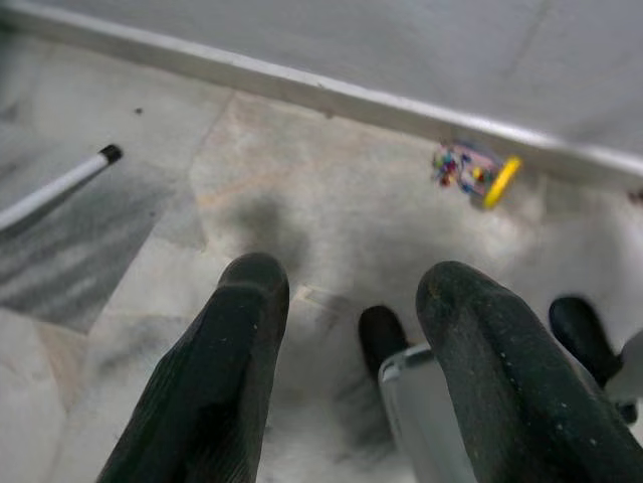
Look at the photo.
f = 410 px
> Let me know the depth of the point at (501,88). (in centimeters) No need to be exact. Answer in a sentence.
I'd estimate 50 centimetres.
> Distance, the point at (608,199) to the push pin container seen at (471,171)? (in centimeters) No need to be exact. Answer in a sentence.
I'd say 23 centimetres.
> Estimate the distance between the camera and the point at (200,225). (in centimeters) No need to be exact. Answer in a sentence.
That's 69 centimetres.
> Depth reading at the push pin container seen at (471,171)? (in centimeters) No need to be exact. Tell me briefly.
About 66 centimetres from the camera.
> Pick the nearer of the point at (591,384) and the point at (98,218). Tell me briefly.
The point at (591,384).
